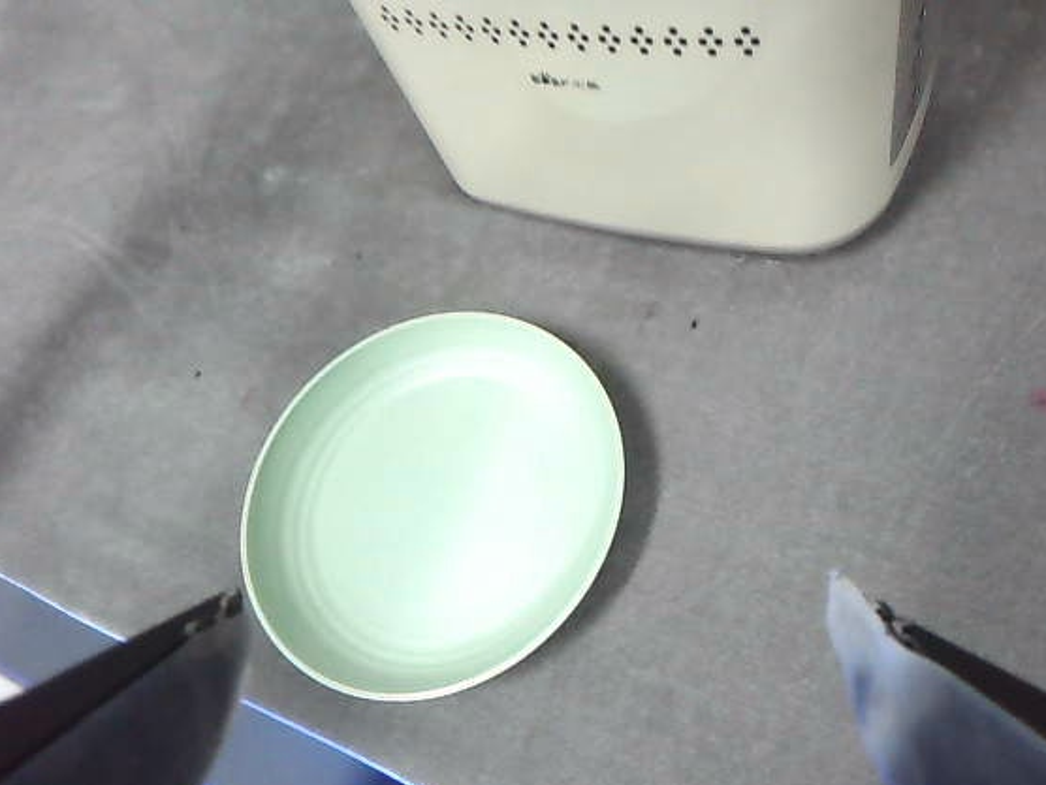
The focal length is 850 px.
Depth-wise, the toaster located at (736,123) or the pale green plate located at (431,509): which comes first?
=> the toaster
